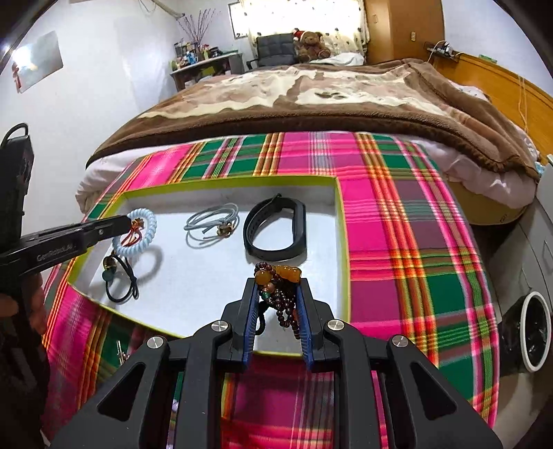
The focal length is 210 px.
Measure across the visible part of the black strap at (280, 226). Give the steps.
True size ≈ 5.2 cm
Opposite edges: (243, 228), (305, 226)
Size in the image = sqrt((305 - 243)^2 + (228 - 226)^2) = 62 px
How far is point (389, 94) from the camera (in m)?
0.71
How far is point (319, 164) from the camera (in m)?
0.26
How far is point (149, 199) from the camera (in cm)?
23.7
